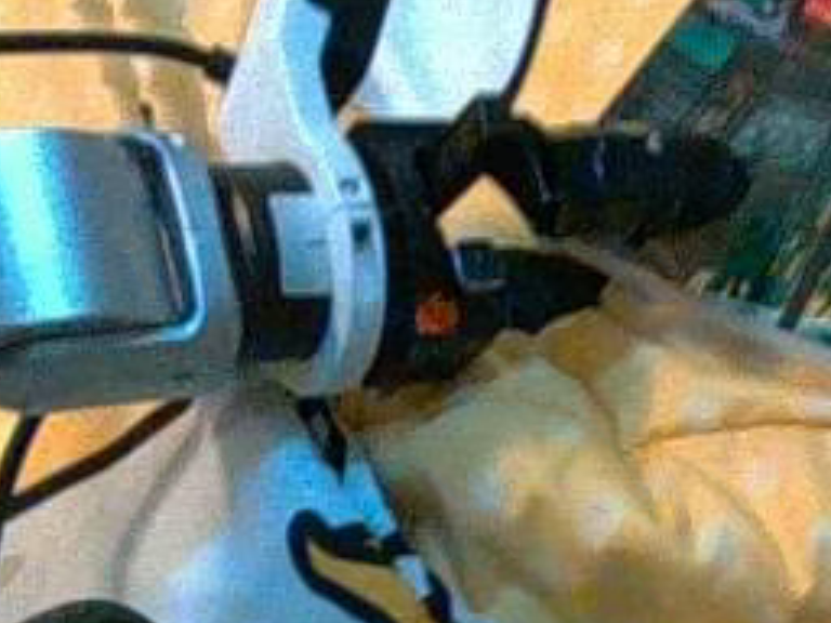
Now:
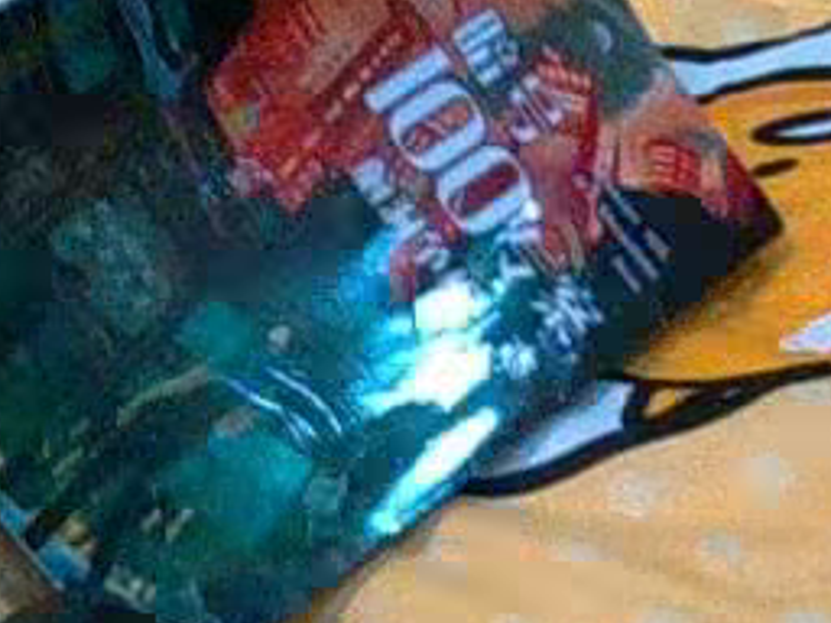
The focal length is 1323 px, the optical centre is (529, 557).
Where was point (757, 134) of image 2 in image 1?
out of view
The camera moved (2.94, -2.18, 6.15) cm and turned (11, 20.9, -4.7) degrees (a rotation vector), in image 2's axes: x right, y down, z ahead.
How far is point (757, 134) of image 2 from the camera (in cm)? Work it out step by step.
Same point in image 1: out of view, so can't triangulate
Estimated depth: about 36.7 cm
